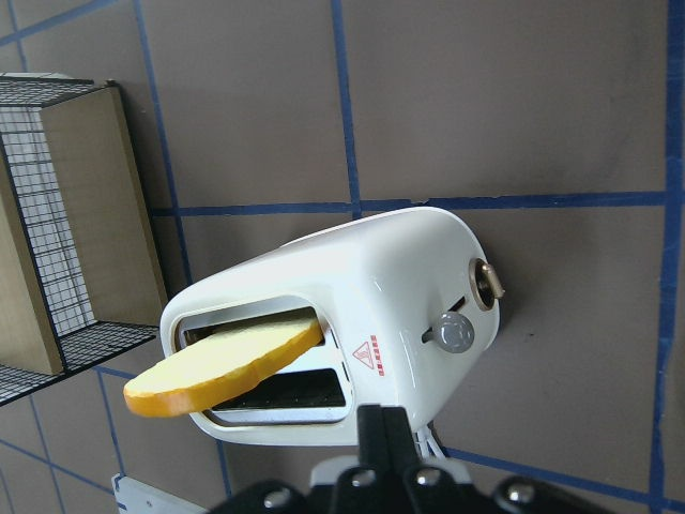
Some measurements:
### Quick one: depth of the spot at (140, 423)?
roughly 73.8 cm

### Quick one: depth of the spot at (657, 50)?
roughly 31.7 cm

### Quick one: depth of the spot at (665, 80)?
roughly 32.0 cm

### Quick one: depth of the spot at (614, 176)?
roughly 34.8 cm

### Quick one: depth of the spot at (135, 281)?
roughly 62.7 cm

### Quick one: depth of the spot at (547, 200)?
roughly 37.5 cm

